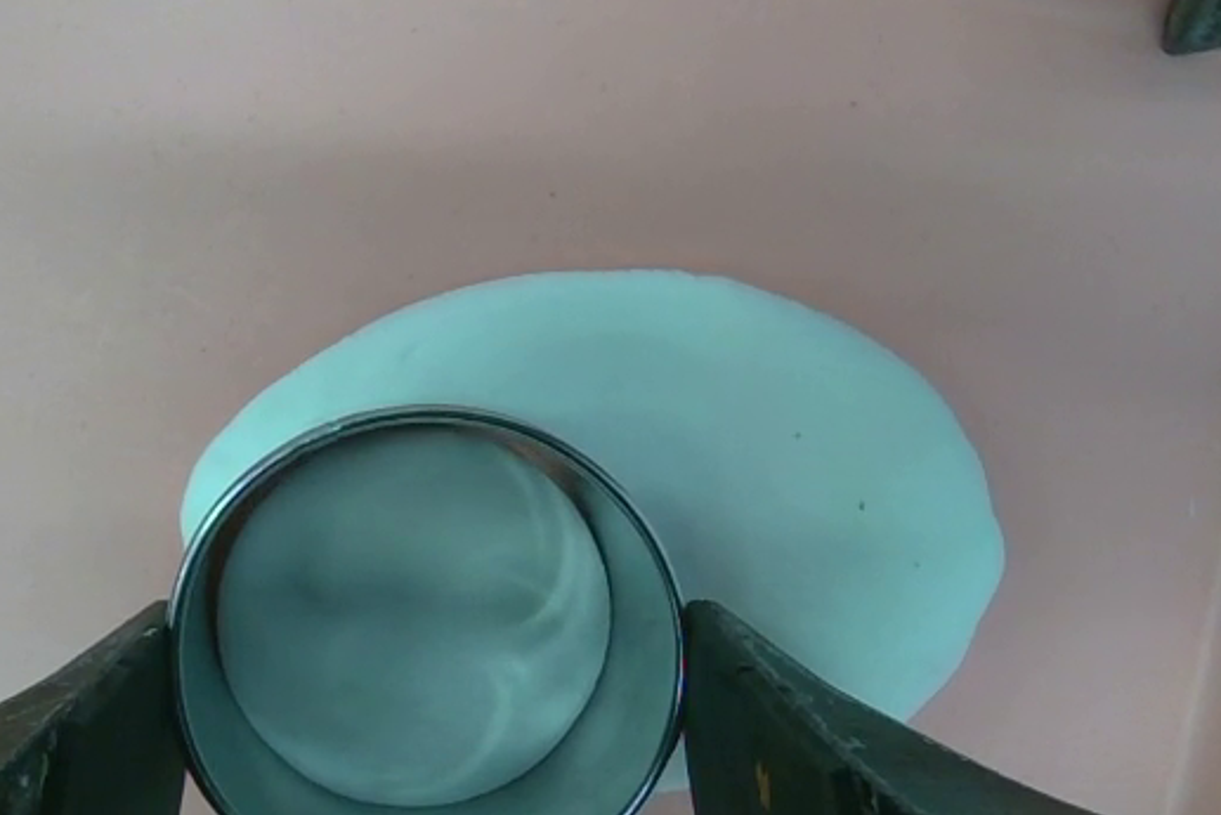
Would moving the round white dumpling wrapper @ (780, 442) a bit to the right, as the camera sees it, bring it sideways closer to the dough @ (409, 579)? no
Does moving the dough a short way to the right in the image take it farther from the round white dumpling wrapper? no
